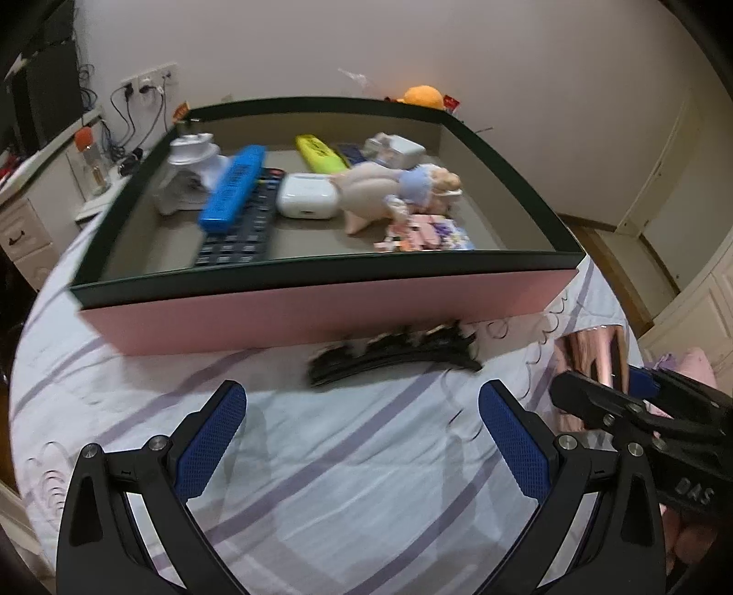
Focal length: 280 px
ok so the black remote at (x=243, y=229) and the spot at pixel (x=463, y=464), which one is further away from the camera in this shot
the black remote at (x=243, y=229)
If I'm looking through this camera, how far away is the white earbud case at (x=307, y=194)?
about 17.7 centimetres
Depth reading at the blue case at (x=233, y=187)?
about 15.9 centimetres
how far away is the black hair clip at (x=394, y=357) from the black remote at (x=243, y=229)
about 11.4 centimetres
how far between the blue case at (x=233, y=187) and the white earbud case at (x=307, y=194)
about 4.9 centimetres
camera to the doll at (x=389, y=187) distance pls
about 16.5 centimetres
